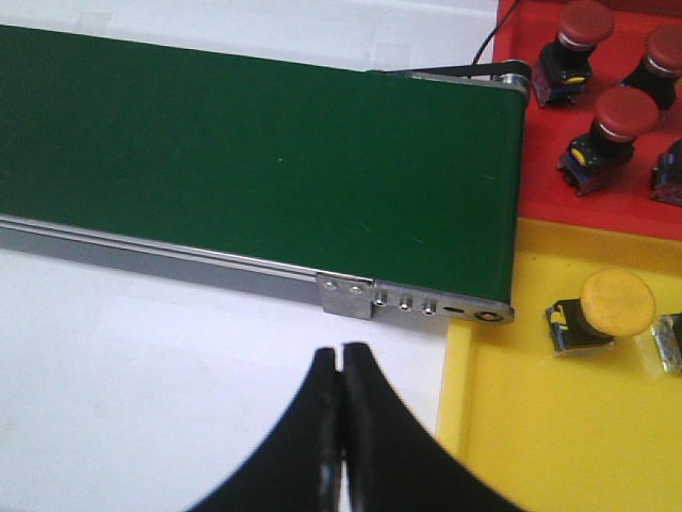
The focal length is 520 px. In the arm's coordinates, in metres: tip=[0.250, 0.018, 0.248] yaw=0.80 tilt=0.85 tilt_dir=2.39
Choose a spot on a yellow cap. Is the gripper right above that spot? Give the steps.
Yellow cap: at (616, 301)
Spot straight below the gripper: (362, 476)
Error right in the image: about 0.140 m
Error up in the image: about 0.076 m
Image right, in the arm's axes = (cos(yaw), sin(yaw)) = (cos(0.80), sin(0.80)) = (0.697, 0.717)
Image up, in the arm's axes = (-sin(yaw), cos(yaw)) = (-0.717, 0.697)
Move = error right * image right + error up * image up = 0.140 * (0.697, 0.717) + 0.076 * (-0.717, 0.697) = (0.043, 0.153) m
New position = tip + move = (0.250, 0.018) + (0.043, 0.153) = (0.293, 0.171) m
Length of the move = sqrt(0.043^2 + 0.153^2) = 0.159 m
Lined up (within 0.02 m)? 0.159 >= 0.02, so no
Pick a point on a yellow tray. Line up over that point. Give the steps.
Yellow tray: at (577, 432)
Spot straight below the gripper: (362, 476)
Error right in the image: about 0.133 m
Error up in the image: about 0.022 m
Image right, in the arm's axes = (cos(yaw), sin(yaw)) = (cos(0.80), sin(0.80)) = (0.697, 0.717)
Image up, in the arm's axes = (-sin(yaw), cos(yaw)) = (-0.717, 0.697)
Move = error right * image right + error up * image up = 0.133 * (0.697, 0.717) + 0.022 * (-0.717, 0.697) = (0.077, 0.111) m
New position = tip + move = (0.250, 0.018) + (0.077, 0.111) = (0.327, 0.129) m
Length of the move = sqrt(0.077^2 + 0.111^2) = 0.135 m
Lined up already (within 0.02 m)? 0.135 >= 0.02, so no
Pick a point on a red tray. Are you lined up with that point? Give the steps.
Red tray: at (621, 207)
Spot straight below the gripper: (362, 476)
Error right in the image: about 0.197 m
Error up in the image: about 0.175 m
Image right, in the arm's axes = (cos(yaw), sin(yaw)) = (cos(0.80), sin(0.80)) = (0.697, 0.717)
Image up, in the arm's axes = (-sin(yaw), cos(yaw)) = (-0.717, 0.697)
Move = error right * image right + error up * image up = 0.197 * (0.697, 0.717) + 0.175 * (-0.717, 0.697) = (0.012, 0.263) m
New position = tip + move = (0.250, 0.018) + (0.012, 0.263) = (0.262, 0.281) m
Length of the move = sqrt(0.012^2 + 0.263^2) = 0.263 m
Lined up (within 0.02 m)? 0.263 >= 0.02, so no
